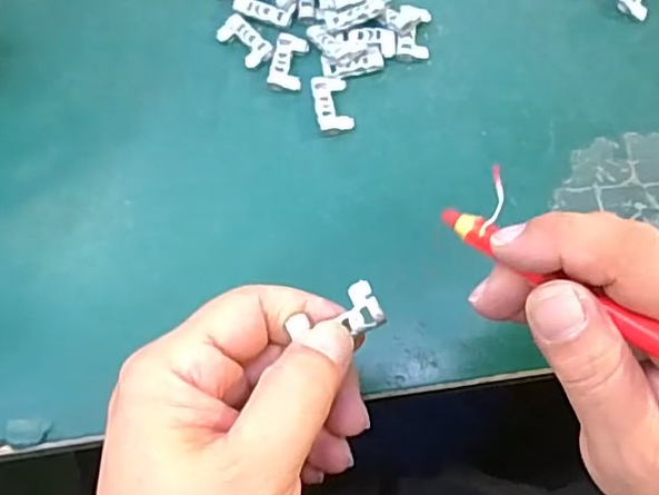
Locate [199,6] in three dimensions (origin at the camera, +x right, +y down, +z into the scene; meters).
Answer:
(-0.067, -0.127, 0.360)

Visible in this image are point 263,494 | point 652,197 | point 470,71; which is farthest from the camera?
point 470,71

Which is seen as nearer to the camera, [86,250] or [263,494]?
[263,494]

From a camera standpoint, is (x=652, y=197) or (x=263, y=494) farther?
(x=652, y=197)

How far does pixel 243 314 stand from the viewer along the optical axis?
0.212m

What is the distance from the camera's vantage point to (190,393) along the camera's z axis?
0.647 feet

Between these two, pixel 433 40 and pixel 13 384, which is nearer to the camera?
pixel 13 384

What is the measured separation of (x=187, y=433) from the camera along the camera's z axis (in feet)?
0.633

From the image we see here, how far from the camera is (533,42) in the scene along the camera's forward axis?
1.060ft

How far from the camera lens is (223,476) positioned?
182mm

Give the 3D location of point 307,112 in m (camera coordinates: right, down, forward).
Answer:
(-0.010, -0.066, 0.327)

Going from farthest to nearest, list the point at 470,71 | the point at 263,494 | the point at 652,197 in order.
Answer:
the point at 470,71 > the point at 652,197 > the point at 263,494

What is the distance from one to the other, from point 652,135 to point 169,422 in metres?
0.249

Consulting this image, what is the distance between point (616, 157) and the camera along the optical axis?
0.982ft

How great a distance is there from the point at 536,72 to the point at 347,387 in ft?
0.628

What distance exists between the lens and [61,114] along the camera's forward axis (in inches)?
13.58

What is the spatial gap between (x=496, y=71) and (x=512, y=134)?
3.5 centimetres

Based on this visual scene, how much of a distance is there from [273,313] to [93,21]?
0.745 ft

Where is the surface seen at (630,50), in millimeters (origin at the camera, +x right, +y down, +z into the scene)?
(152, -99, 318)

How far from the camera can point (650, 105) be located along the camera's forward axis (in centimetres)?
30.6

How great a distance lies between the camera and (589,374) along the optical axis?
0.169 m

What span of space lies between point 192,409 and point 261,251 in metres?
0.117

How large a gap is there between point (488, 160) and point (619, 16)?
0.109 meters
